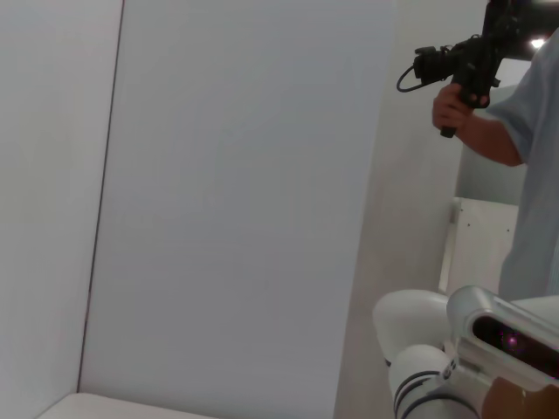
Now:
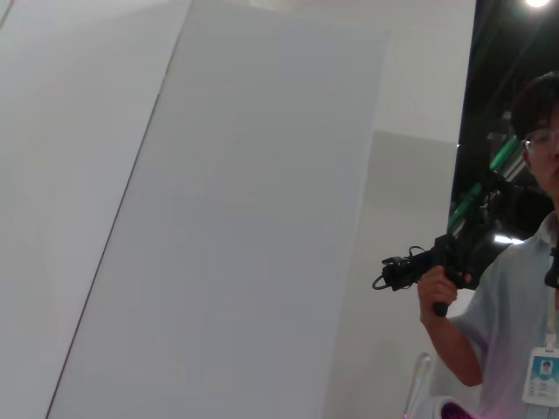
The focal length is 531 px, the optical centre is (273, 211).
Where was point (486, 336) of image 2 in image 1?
[531, 123]
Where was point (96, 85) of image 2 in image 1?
out of view
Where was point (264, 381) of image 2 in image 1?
[302, 198]
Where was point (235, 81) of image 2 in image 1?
out of view
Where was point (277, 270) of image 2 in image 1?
[307, 81]
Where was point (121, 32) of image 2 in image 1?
out of view
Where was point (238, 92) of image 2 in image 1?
out of view
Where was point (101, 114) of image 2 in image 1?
out of view
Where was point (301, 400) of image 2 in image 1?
[341, 212]
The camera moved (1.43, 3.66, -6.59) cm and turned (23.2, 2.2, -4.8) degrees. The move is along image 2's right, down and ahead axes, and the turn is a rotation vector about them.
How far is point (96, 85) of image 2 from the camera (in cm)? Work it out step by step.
Same point in image 1: out of view, so can't triangulate
Depth ≈ 65.0 cm
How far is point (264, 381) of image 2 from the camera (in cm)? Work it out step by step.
Same point in image 1: (302, 198)
Lens distortion: small
Corrected for the turn = (302, 198) rotated by (-23.2, -2.2, 4.8) degrees = (274, 425)
Disparity in y = 425 − 381 = 44 px
Pixels from centre = 425 − 211 = 214 px
Depth = (focal length × move down − pixels from centre × move ahead) ÷ disparity = (531 × 3.66 − 214 × (-6.59)) ÷ 44 = (1943.46 − (-1410.26)) ÷ 44 = 3353.72 ÷ 44 = 76.2 cm
